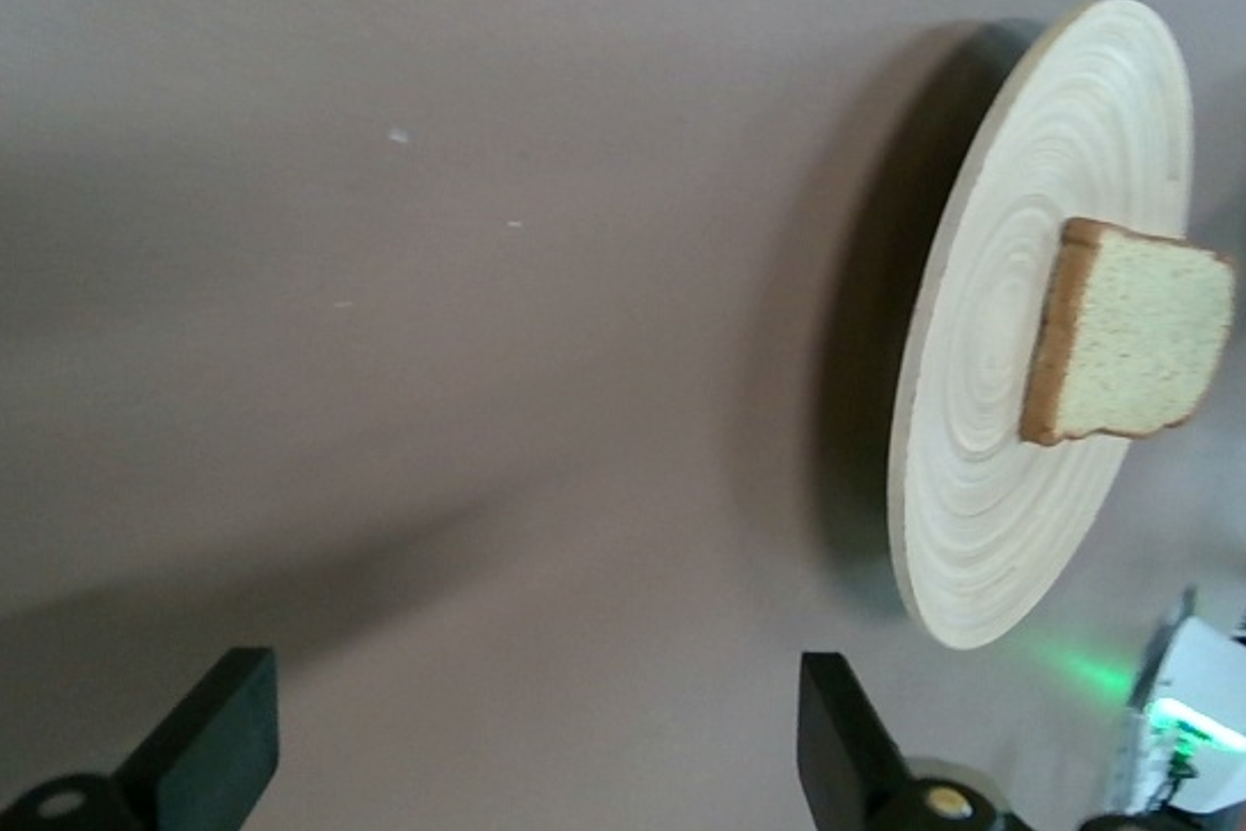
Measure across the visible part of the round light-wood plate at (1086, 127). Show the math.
Real span ≈ 27.0 cm
Opposite edges: (951, 643), (1119, 1)
Apparent span = √((1119 − 951)² + (643 − 1)²) = 664 px
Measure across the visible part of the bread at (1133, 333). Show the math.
Real span ≈ 10.1 cm
Opposite edges: (1111, 433), (1155, 237)
Apparent span = √((1155 − 1111)² + (433 − 237)²) = 201 px
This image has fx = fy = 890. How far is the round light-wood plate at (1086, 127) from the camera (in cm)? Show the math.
Depth = focal length × real span ÷ apparent span = 890 × 27.0 ÷ 664 = 36.2 cm
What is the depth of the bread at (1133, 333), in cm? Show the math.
Depth = focal length × real span ÷ apparent span = 890 × 10.1 ÷ 201 = 44.7 cm
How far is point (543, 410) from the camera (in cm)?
23.6
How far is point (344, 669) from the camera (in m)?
0.208
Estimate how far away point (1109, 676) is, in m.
0.778
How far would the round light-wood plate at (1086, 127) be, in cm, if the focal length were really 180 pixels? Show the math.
Depth = focal length × real span ÷ apparent span = 180 × 27.0 ÷ 664 = 7.3 cm
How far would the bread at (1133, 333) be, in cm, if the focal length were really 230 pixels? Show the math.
Depth = focal length × real span ÷ apparent span = 230 × 10.1 ÷ 201 = 11.6 cm
